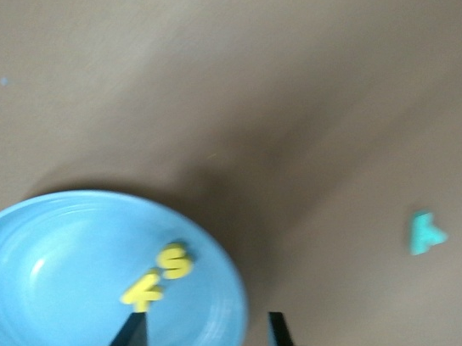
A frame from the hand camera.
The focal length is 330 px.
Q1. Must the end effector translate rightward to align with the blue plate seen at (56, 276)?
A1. No.

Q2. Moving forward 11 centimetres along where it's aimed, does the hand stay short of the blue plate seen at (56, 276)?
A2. No.

